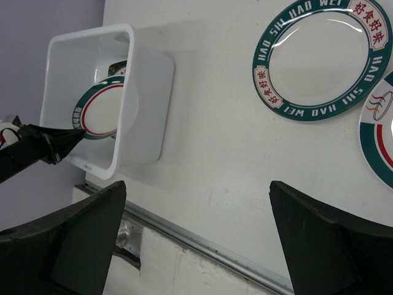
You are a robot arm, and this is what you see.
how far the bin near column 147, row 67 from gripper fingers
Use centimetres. 40.6 centimetres.
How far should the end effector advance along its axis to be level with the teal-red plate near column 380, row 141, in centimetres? 14.2 centimetres.
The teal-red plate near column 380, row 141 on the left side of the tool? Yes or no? No.
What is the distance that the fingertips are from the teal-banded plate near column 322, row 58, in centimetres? 34.5 centimetres.
